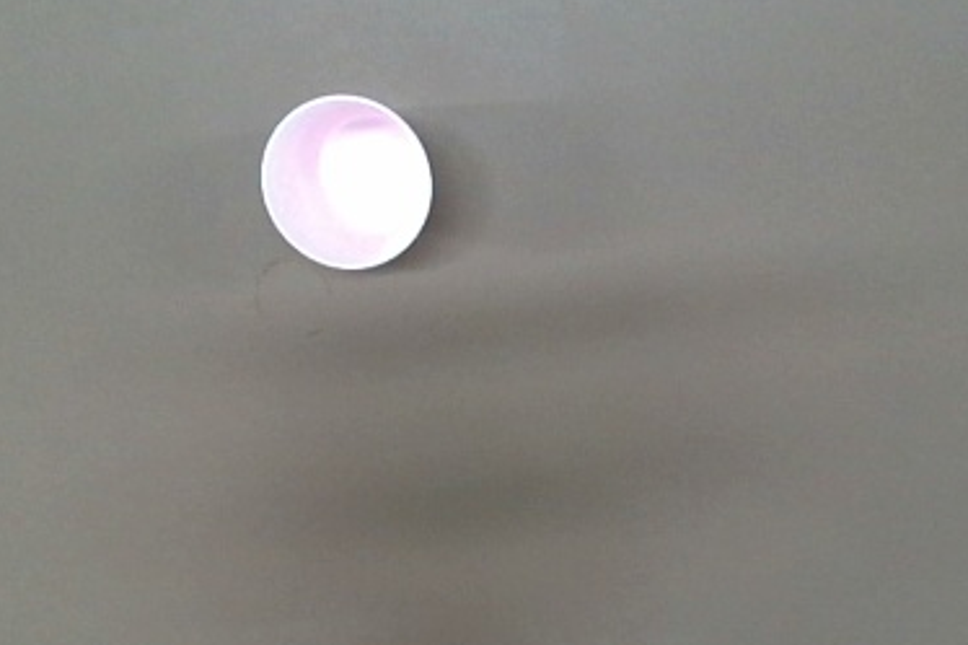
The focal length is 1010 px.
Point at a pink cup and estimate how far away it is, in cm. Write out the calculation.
Location: (345, 164)
Edges: (346, 97), (346, 268)
Apparent size = 268 - 97 = 171 px
Physical size ≈ 8.2 cm
Depth = focal length · physical size / apparent size = 1010 · 8.2 / 171 = 48.4 cm
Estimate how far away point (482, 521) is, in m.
0.588
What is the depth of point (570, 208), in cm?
52.3
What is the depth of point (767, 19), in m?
0.487
